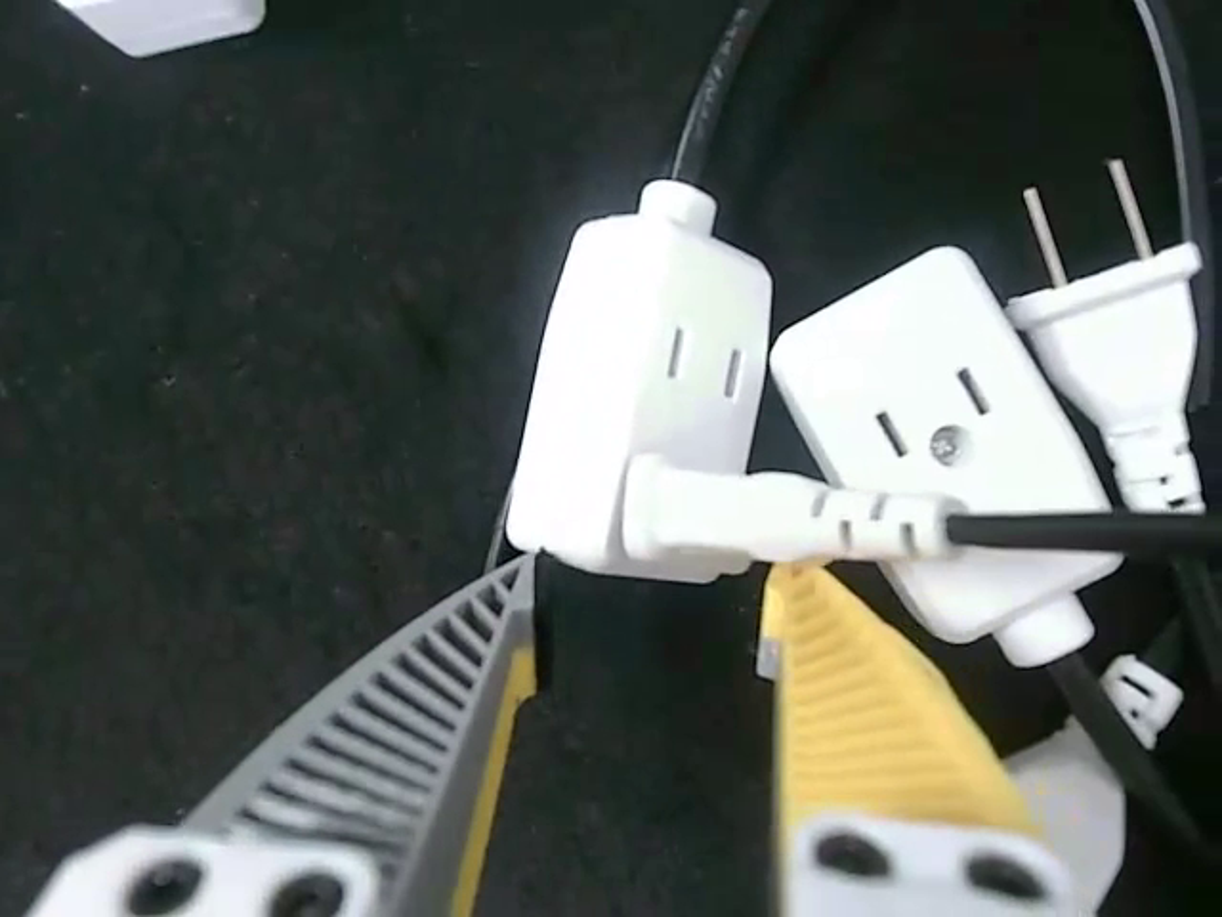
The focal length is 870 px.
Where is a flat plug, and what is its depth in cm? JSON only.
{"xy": [764, 512], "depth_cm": 10.8}
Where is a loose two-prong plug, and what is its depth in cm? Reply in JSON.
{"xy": [1117, 352], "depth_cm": 12.6}
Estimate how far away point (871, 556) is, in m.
0.105
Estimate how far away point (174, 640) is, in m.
0.156
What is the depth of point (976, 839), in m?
0.070
